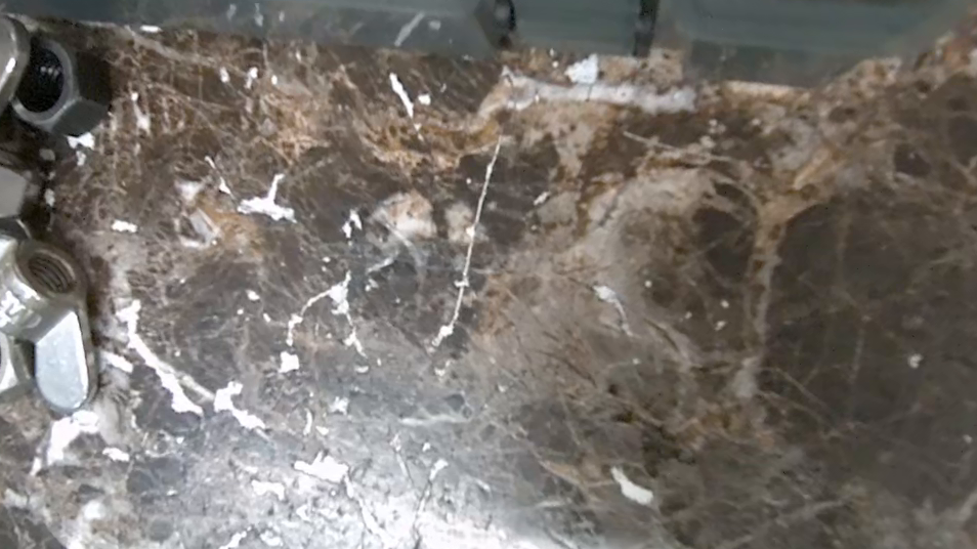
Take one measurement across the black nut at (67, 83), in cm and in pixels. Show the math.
Real size ≈ 1.9 cm
Opposite edges: (51, 133), (77, 55)
Apparent size = √((77 − 51)² + (133 − 55)²) = 82 px
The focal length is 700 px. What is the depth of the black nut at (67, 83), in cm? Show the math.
Distance from the camera = focal length × real size ÷ apparent size = 700 × 1.9 ÷ 82 = 16.2 cm
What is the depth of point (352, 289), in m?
0.17
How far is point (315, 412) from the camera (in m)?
0.17
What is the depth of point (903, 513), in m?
0.14
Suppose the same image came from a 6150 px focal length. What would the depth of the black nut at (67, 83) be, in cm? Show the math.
Distance from the camera = focal length × real size ÷ apparent size = 6150 × 1.9 ÷ 82 = 142.5 cm
